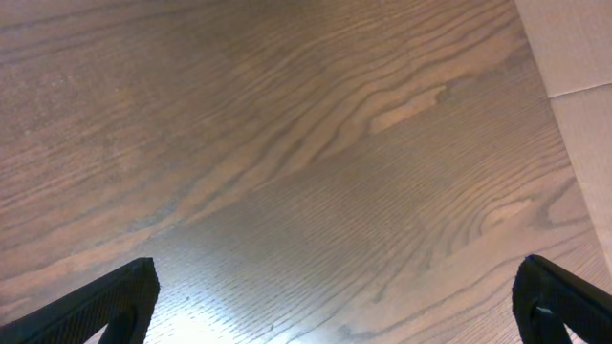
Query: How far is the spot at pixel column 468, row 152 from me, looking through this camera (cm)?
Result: Roughly 39.4 centimeters
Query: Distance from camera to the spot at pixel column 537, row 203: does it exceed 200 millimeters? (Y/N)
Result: Y
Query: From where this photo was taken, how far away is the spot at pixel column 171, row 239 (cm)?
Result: Roughly 30.2 centimeters
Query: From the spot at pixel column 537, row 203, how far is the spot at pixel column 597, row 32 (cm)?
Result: Roughly 21.6 centimeters
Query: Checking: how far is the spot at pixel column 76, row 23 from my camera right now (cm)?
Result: Roughly 28.2 centimeters
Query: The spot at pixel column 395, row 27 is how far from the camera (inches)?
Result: Roughly 14.5 inches
